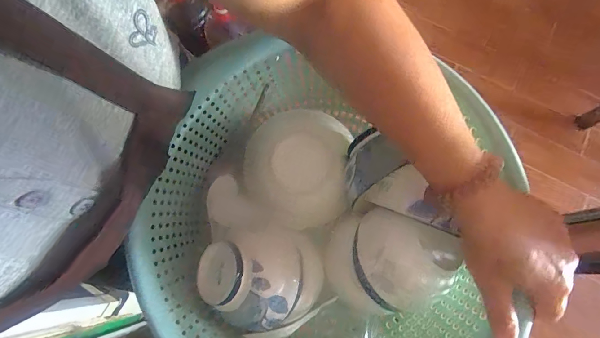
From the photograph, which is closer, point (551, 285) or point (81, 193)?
point (81, 193)

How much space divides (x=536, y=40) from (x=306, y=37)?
178.3cm

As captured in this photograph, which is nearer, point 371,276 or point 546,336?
point 371,276

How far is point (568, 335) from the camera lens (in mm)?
1191

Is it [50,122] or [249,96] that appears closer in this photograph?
[50,122]

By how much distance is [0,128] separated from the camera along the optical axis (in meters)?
0.162

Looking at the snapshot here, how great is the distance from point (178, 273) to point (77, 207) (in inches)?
7.88

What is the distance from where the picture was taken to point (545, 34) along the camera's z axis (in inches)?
62.38

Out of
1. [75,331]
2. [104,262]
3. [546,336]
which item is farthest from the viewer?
[546,336]

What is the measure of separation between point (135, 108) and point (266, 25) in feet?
0.392

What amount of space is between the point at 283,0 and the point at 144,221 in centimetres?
23.8

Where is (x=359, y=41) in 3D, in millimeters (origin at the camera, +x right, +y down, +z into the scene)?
(41, -89, 248)

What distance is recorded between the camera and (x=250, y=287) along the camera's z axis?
34.4cm

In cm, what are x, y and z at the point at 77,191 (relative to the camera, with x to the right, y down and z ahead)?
(-12.5, 1.3, 19.9)

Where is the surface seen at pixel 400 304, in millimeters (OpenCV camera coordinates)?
(97, 131, 344)

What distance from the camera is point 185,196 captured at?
0.406 metres

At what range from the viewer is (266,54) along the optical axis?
360 millimetres

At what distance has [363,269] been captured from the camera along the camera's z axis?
0.363 meters

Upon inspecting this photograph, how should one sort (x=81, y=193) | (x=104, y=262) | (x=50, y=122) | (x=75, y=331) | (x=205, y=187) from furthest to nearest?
(x=75, y=331) → (x=205, y=187) → (x=104, y=262) → (x=81, y=193) → (x=50, y=122)

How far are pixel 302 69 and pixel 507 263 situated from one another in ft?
0.885

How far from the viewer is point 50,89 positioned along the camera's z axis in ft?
0.567

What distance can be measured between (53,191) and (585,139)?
1.813 metres

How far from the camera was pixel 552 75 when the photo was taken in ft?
5.221
